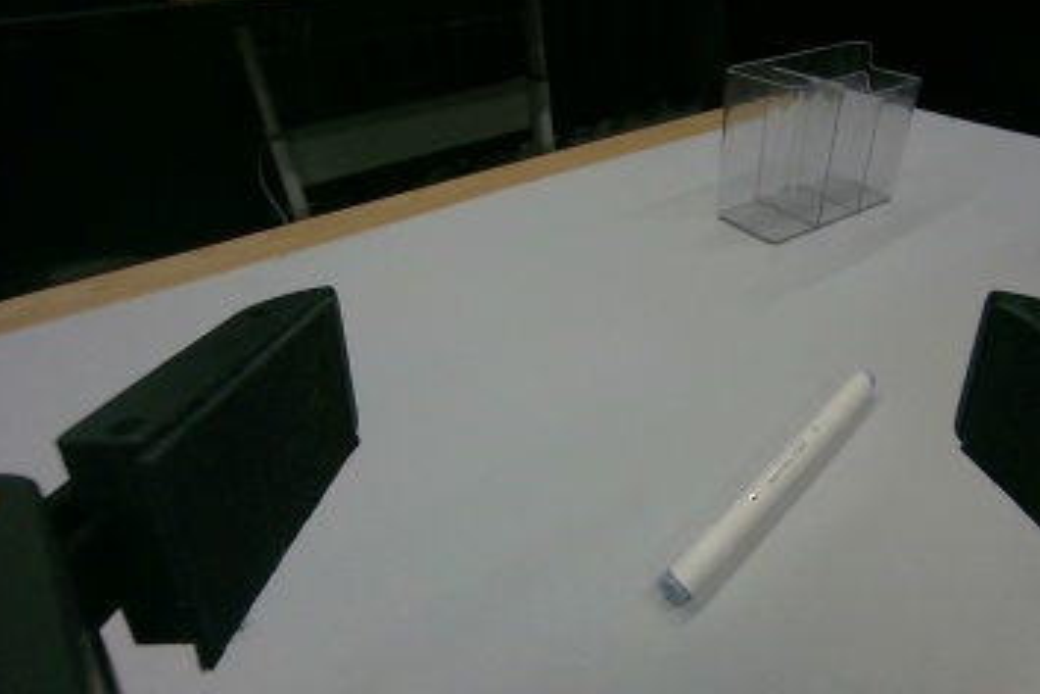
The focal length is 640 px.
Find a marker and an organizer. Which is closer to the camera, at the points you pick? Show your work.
Marker: pixel (709, 554), depth ~ 21.9 cm
Organizer: pixel (818, 107), depth ~ 37.9 cm
Comparison: 21.9 < 37.9
Answer: marker
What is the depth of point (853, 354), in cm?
32.5
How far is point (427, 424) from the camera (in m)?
0.294
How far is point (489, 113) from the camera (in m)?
1.900
